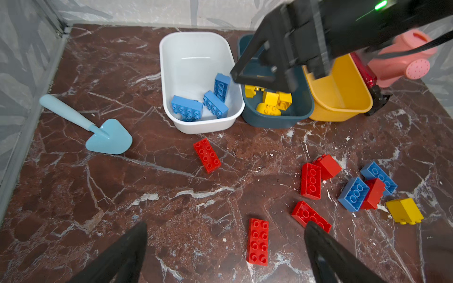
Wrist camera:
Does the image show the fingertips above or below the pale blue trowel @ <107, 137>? below
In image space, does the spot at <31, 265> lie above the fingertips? no
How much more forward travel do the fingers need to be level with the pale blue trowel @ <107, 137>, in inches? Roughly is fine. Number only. 9
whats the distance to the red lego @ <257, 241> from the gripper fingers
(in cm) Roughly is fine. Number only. 22
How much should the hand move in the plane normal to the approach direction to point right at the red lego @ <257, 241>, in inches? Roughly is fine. right: 2, then down: 7
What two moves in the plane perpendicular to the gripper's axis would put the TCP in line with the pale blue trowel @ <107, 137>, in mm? left: 238, then down: 51
